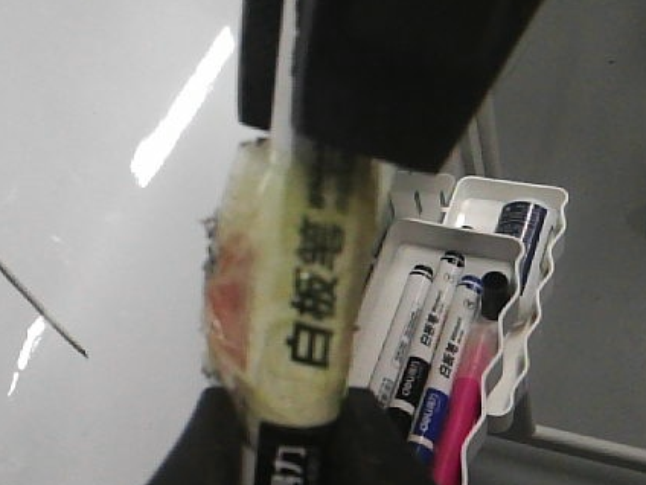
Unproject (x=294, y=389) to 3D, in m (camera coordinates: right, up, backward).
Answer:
(-0.004, -0.020, -0.105)

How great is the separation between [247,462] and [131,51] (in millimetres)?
224

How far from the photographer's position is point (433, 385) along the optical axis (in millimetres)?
431

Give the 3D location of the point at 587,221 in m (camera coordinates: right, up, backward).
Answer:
(0.502, 0.040, -1.462)

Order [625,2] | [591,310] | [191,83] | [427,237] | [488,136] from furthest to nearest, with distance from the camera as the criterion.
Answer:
[625,2]
[591,310]
[488,136]
[427,237]
[191,83]

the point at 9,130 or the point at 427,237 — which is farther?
the point at 427,237

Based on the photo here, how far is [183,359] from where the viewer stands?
0.264 m

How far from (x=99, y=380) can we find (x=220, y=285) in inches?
5.83

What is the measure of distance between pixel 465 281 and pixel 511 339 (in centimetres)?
8.0

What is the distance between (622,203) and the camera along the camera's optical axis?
1469 millimetres

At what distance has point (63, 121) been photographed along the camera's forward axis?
26.5 centimetres

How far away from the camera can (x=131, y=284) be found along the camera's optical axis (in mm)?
261

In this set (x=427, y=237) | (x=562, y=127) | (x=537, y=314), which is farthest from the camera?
(x=562, y=127)

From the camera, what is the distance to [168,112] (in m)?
0.290

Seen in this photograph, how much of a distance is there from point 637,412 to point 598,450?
124 mm

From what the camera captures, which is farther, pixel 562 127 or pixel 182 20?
pixel 562 127

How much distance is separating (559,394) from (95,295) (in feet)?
3.731

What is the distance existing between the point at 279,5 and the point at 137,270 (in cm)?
17.2

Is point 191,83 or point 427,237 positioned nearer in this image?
point 191,83

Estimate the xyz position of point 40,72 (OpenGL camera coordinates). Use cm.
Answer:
(-10.1, 6.1, -26.6)

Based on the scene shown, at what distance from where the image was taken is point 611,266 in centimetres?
139.1

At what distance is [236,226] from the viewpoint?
0.367 feet

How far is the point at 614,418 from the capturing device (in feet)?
4.002
